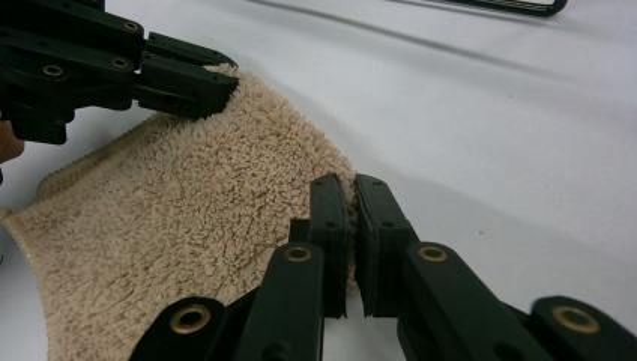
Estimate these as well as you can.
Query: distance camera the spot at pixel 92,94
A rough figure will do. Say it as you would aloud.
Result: Twelve centimetres.
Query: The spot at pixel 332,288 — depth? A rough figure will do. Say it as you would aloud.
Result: Seven centimetres.
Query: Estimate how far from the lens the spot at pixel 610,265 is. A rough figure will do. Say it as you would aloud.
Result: Nine centimetres.
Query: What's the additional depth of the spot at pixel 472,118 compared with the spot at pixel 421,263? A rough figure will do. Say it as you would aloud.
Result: Six centimetres.
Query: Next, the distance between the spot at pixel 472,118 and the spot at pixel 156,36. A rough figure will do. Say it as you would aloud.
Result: Fourteen centimetres.
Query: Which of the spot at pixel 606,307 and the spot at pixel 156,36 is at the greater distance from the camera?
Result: The spot at pixel 156,36.
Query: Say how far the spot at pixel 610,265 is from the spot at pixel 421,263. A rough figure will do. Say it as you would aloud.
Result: Six centimetres.
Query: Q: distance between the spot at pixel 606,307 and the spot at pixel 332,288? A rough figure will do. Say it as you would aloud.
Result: Seven centimetres.
